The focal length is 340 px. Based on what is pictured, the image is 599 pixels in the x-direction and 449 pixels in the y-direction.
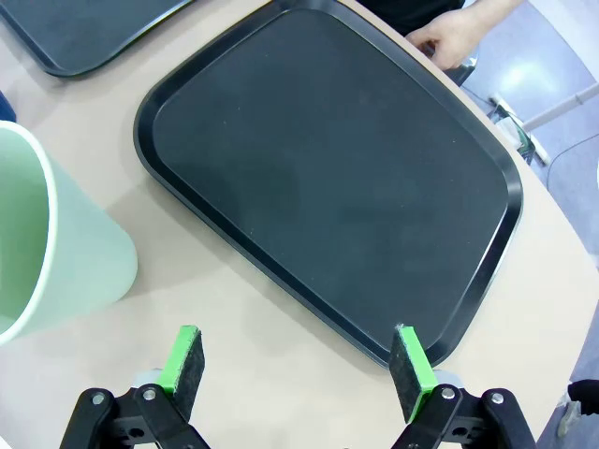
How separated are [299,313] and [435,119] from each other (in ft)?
0.778

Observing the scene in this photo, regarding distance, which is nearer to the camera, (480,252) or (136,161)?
(136,161)

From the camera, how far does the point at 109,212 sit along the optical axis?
24.6 centimetres

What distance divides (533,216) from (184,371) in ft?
1.318

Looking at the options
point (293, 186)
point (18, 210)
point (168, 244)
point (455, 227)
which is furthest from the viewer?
point (455, 227)

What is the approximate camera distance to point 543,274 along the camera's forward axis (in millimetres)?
331

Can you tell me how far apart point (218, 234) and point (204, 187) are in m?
0.043

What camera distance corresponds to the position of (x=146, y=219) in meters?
0.251

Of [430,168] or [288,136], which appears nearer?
[288,136]

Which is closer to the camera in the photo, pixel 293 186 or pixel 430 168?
pixel 293 186

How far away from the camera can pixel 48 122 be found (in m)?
0.240

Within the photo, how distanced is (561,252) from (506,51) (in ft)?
6.170

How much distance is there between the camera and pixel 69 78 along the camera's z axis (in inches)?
9.79

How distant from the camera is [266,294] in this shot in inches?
10.40

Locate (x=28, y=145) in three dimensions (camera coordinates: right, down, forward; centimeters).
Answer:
(-10.3, -3.3, 9.5)

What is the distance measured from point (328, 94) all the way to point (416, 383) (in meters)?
0.269

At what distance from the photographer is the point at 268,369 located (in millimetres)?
255

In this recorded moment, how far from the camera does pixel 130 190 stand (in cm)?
25.1

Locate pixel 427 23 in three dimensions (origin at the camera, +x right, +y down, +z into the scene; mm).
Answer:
(193, -317, 421)

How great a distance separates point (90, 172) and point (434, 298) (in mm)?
323

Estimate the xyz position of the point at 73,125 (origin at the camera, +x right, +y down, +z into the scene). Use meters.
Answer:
(-0.204, -0.096, 0.246)

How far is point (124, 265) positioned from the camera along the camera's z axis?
0.200m

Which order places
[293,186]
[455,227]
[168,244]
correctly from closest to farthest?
[168,244] → [293,186] → [455,227]
